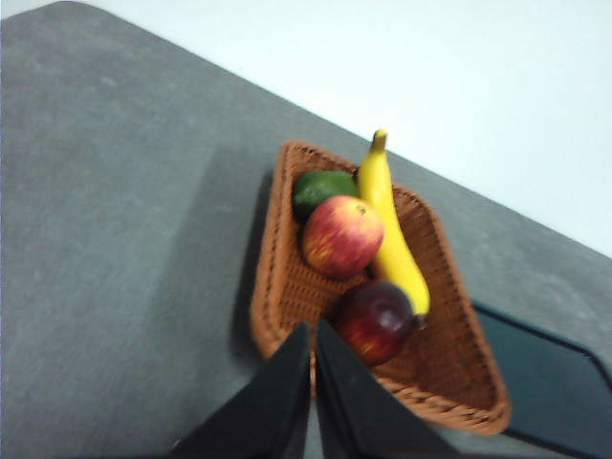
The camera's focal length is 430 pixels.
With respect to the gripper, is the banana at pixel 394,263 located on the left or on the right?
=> right
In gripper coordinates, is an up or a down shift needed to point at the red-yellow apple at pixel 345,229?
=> down
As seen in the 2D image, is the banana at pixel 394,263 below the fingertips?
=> no
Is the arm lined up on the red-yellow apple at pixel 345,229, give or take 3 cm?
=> no
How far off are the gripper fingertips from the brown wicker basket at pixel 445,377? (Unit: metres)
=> approx. 0.257 m
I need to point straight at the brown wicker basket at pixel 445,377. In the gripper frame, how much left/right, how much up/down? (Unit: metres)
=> 0.103 m right / 0.158 m down
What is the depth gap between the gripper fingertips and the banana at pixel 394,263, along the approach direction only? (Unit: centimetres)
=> approx. 26.2 cm
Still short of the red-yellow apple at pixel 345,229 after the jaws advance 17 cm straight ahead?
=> yes
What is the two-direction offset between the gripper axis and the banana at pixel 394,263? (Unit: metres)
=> 0.075 m right / 0.099 m down
